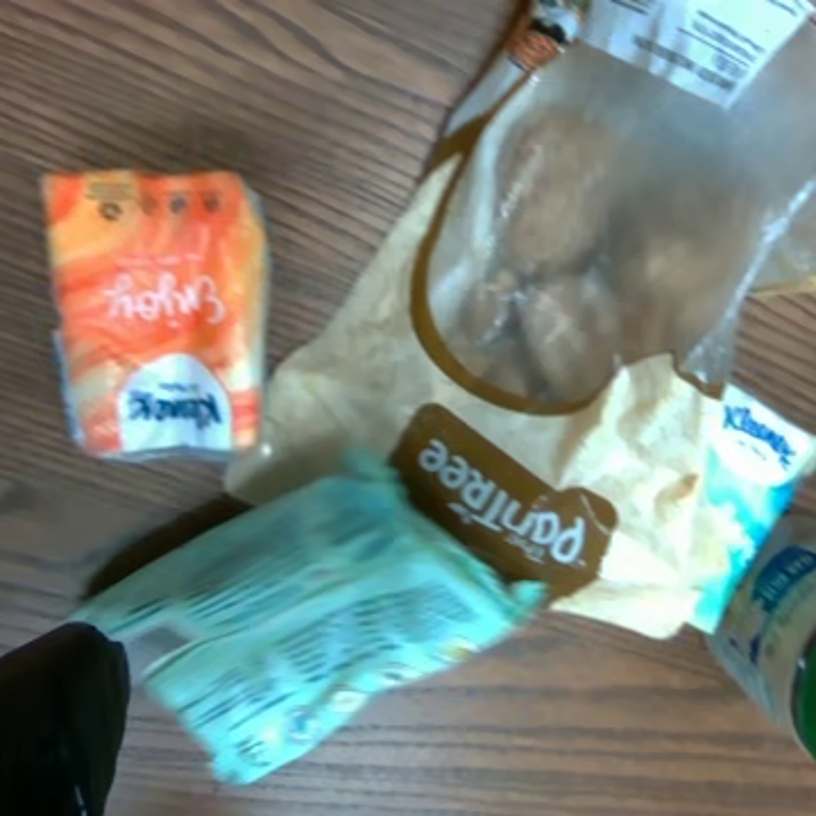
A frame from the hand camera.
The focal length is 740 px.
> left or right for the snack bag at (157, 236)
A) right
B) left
B
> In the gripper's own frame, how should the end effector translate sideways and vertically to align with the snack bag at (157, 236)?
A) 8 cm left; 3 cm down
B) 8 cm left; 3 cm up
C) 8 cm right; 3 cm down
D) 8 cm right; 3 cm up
B
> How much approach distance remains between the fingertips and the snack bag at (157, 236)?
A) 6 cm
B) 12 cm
B
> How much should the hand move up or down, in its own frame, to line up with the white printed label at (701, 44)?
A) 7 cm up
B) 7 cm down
A
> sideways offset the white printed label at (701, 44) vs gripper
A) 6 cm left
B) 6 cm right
B
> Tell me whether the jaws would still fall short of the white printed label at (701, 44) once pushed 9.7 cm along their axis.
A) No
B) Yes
B
